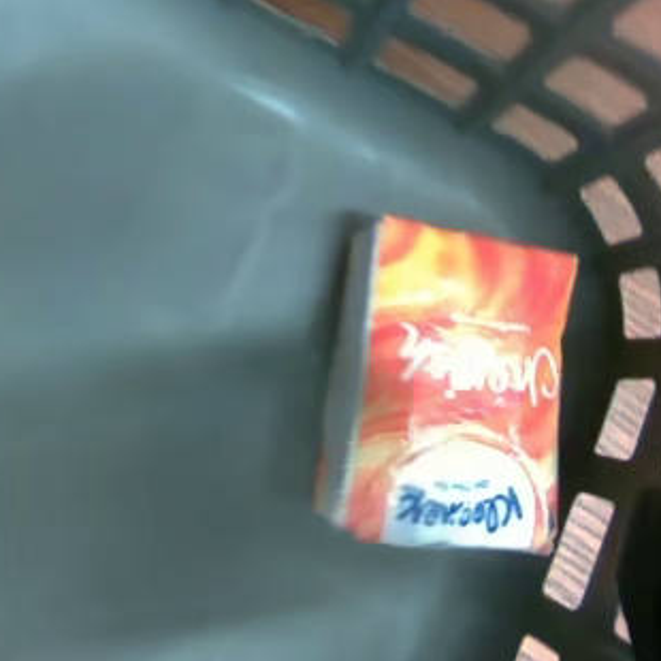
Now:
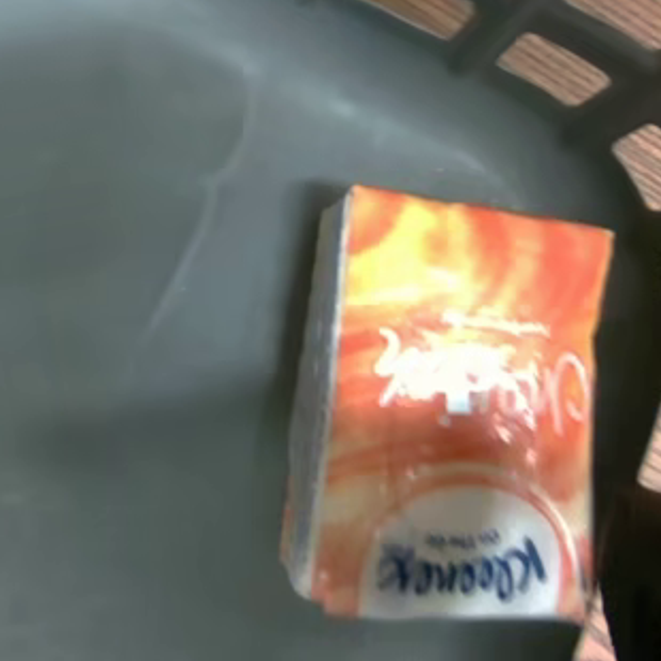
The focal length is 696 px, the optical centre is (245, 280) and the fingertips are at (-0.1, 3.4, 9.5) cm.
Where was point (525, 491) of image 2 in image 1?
[509, 450]
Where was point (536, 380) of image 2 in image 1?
[518, 366]
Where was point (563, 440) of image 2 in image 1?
[538, 412]
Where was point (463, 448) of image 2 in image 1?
[463, 415]
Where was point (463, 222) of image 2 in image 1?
[466, 246]
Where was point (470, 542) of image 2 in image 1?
[467, 487]
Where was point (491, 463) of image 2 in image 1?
[484, 428]
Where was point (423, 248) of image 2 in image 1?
[436, 264]
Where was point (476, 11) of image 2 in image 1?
[478, 88]
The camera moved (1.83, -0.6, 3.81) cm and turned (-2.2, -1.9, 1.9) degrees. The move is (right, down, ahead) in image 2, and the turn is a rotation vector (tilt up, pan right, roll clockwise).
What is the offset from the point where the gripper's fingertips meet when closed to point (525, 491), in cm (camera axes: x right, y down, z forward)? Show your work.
Match in image 1: (509, 450)
Lens distortion: small
Corrected for the turn = (509, 450) rotated by (2.2, 1.9, -1.9) degrees = (539, 415)
Parallax in y = 415 - 491 = -76 px
Pixels from centre = 415 - 280 = 135 px
Depth = (focal length × move down - pixels from centre × move ahead) / parallax = (696 × (-0.6) - 135 × 3.81) / (-76) = (-417.6 - 514.35) / (-76) = -931.95 / (-76) = 12.3 cm
Right of the camera = (x - centre x) × depth / focal length = (525 - 245) × 12.3 / 696 = 4.9 cm
Down from the camera = (y - centre y) × depth / focal length = (491 - 280) × 12.3 / 696 = 3.7 cm
From the fingertips = (right, down, depth) - fingertips = (4.9, 3.7, 12.3) - (-0.1, 3.4, 9.5) = (5.0, 0.3, 2.8) cm
Is that point where the fingertips would close? no
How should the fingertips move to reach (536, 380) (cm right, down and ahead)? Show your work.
Match in image 1: (518, 366)
Lens distortion: small
Corrected for the turn = (518, 366) rotated by (2.2, 1.9, -1.9) degrees = (546, 330)
Parallax in y = 330 - 380 = -50 px
Pixels from centre = 330 - 280 = 50 px
Depth = (focal length × move down - pixels from centre × move ahead) / parallax = (696 × (-0.6) - 50 × 3.81) / (-50) = (-417.6 - 190.5) / (-50) = -608.1 / (-50) = 12.2 cm
Right of the camera = (x - centre x) × depth / focal length = (536 - 245) × 12.2 / 696 = 5.1 cm
Down from the camera = (y - centre y) × depth / focal length = (380 - 280) × 12.2 / 696 = 1.8 cm
From the fingertips = (right, down, depth) - fingertips = (5.1, 1.8, 12.2) - (-0.1, 3.4, 9.5) = (5.2, -1.6, 2.7) cm
Is that point where the fingertips would close? no
